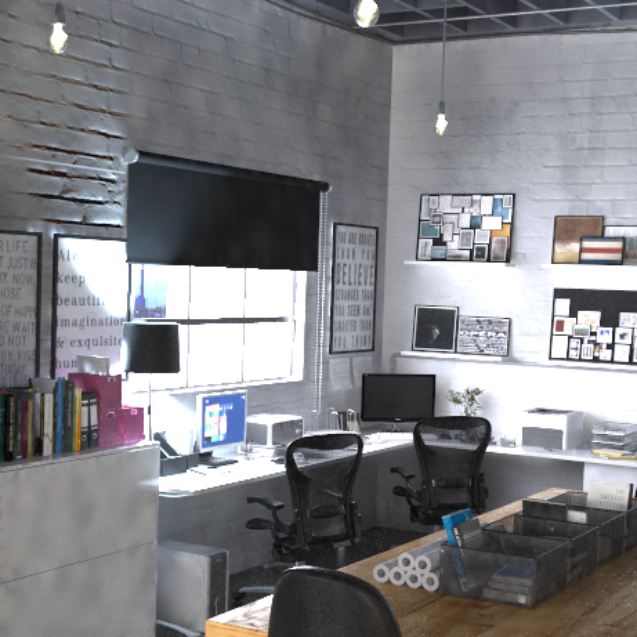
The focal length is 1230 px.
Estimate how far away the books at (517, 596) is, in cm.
379.9
